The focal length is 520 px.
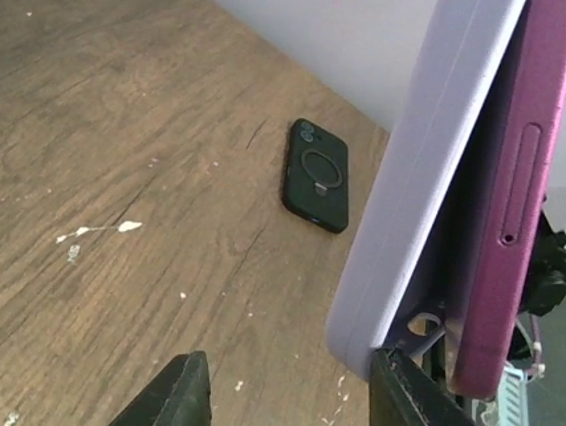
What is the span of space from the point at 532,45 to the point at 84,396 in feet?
1.031

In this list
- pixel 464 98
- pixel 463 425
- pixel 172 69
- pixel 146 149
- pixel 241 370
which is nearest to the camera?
pixel 463 425

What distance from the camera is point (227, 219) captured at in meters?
0.470

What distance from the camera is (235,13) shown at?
0.762 m

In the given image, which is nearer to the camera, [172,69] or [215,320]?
[215,320]

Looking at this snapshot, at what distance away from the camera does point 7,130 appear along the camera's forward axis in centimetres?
40.1

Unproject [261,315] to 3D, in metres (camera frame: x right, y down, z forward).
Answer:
(-0.017, 0.083, 0.426)

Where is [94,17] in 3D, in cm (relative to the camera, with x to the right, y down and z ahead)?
(-20.1, -20.8, 54.5)

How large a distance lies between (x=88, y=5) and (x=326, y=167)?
1.032 ft

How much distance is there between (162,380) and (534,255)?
0.456 m

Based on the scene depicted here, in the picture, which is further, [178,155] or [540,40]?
[178,155]

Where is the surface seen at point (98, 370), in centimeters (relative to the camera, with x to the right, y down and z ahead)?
(-11.7, 10.0, 33.1)

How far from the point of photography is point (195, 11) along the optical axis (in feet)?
2.178

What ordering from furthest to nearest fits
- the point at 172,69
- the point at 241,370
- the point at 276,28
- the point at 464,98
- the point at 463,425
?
the point at 276,28 > the point at 172,69 > the point at 241,370 > the point at 464,98 > the point at 463,425

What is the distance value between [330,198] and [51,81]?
0.963 feet

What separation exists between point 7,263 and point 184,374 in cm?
30.5

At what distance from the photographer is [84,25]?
1.732ft

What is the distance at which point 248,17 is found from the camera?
2.493ft

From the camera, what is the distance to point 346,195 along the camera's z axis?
0.573 meters

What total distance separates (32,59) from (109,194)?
0.156m

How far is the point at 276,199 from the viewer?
0.524 metres

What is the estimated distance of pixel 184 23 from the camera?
0.634 meters

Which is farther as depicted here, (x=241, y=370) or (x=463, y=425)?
(x=241, y=370)
